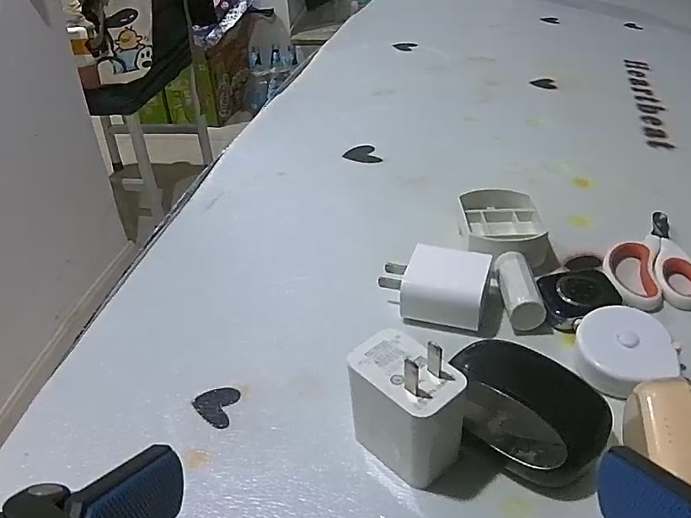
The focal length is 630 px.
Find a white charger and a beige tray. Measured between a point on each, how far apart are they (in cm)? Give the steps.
White charger: at (405, 407), depth ~ 22.5 cm
Beige tray: at (502, 221), depth ~ 37.4 cm
Offset across the image ~ 10.7 cm
Depth offset = 37.4 - 22.5 = 14.9 cm
Total distance = sqrt(offset across the image**2 + depth offset**2) = sqrt(10.7**2 + 14.9**2) = 18.3 cm
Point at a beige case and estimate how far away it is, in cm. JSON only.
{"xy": [683, 432], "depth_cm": 21.9}
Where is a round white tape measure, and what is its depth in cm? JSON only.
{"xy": [624, 348], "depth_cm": 28.9}
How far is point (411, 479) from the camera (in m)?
0.252
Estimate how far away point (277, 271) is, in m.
0.363
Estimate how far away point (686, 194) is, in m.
0.421
